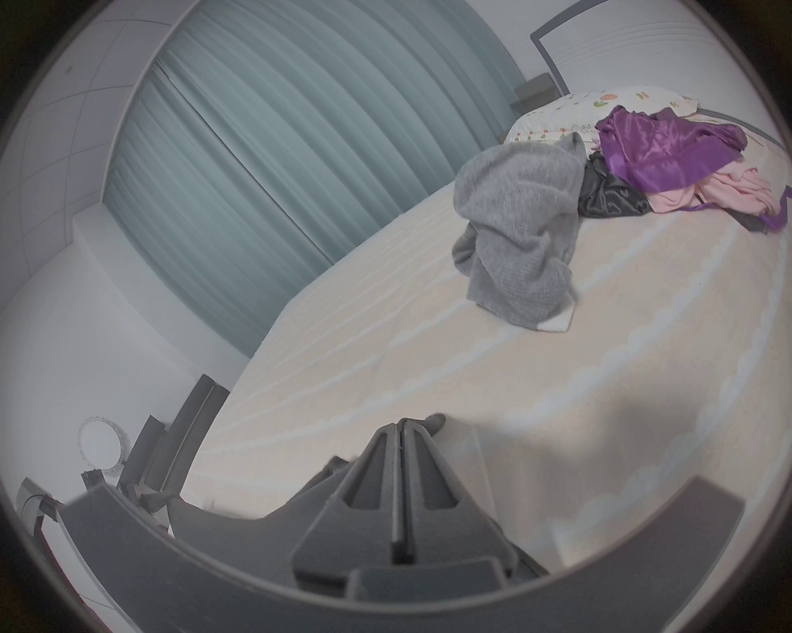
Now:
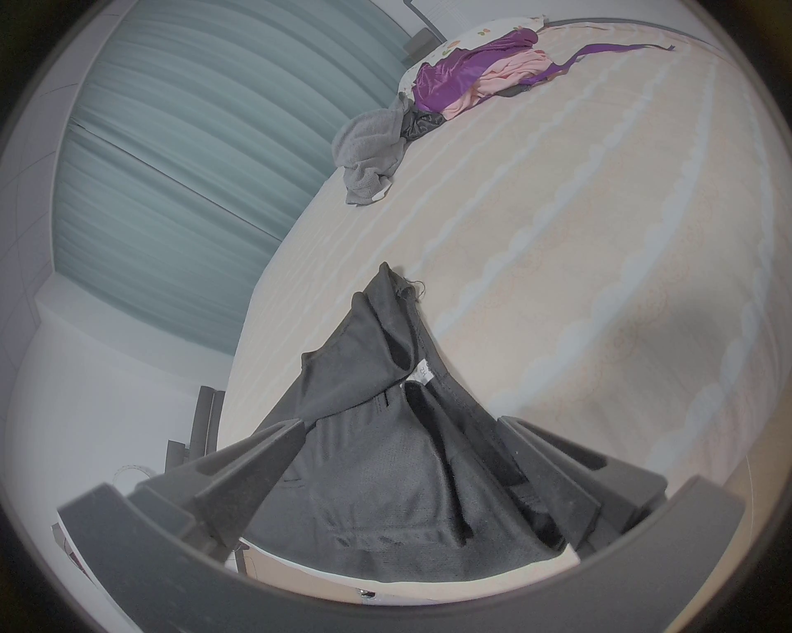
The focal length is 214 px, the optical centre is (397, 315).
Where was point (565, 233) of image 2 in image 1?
out of view
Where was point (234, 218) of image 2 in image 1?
[289, 222]
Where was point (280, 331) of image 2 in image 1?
[289, 452]
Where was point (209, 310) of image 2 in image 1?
[236, 305]
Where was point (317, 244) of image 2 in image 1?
[381, 327]
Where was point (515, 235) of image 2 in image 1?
out of view
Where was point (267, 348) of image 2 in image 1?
[266, 448]
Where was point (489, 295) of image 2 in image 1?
out of view
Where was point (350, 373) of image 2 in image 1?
out of view
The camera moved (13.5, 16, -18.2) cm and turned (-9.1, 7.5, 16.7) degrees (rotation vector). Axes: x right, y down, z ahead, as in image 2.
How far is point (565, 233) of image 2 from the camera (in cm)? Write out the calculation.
In image 1: out of view, so can't triangulate
Depth by eye ≈ 11.9 cm
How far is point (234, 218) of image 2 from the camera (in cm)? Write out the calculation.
In image 1: (289, 222)
Lens distortion: too large to triangulate
Depth by eye ≈ 124.6 cm
